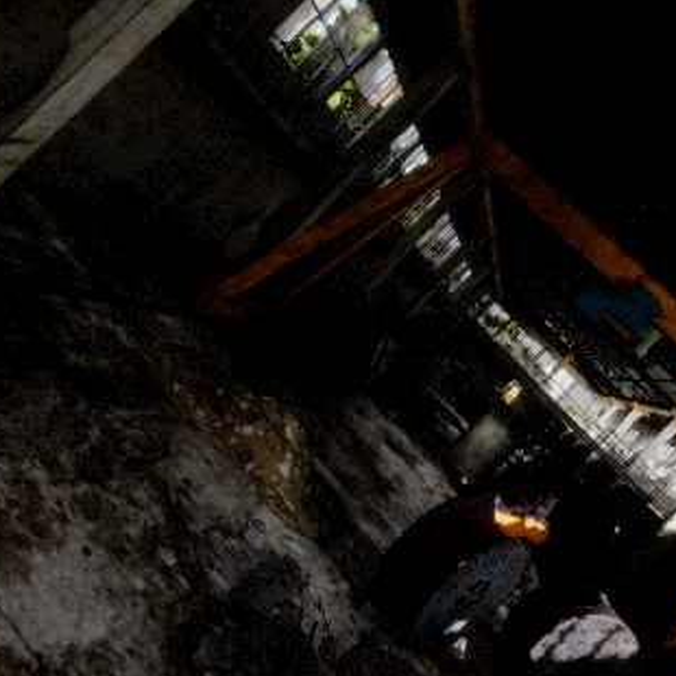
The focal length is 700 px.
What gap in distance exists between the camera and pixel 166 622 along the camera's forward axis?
21.7ft

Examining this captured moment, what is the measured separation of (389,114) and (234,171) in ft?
15.7

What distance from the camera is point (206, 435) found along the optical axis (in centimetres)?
1027

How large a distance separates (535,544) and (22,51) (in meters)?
17.9

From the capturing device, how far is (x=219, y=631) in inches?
279

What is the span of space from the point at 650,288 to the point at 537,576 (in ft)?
36.2

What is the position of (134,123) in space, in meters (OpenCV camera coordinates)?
(-3.92, -4.27, 13.75)

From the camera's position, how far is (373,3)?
15.9 metres

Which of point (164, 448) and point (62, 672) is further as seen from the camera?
point (164, 448)

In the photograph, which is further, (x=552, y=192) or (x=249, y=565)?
(x=552, y=192)

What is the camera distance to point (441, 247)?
4315 cm

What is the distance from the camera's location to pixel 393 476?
1690 cm

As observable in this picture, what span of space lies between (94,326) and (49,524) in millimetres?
4292

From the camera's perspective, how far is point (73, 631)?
5.73 meters

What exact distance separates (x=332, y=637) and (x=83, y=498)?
341 centimetres

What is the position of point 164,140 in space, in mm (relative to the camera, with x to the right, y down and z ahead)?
(-3604, -4250, 14857)

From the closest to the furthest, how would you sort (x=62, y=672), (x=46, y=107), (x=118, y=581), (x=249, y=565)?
(x=62, y=672) < (x=118, y=581) < (x=46, y=107) < (x=249, y=565)

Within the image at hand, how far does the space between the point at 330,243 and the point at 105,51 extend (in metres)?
18.3

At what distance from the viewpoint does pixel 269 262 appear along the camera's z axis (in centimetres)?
1408

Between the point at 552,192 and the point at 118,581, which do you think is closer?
the point at 118,581

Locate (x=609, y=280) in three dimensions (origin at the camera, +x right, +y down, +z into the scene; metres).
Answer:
(5.51, -1.19, 13.52)

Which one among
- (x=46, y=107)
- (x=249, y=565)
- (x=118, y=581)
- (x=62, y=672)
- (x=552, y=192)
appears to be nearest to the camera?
(x=62, y=672)

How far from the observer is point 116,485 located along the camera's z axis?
7.63 meters
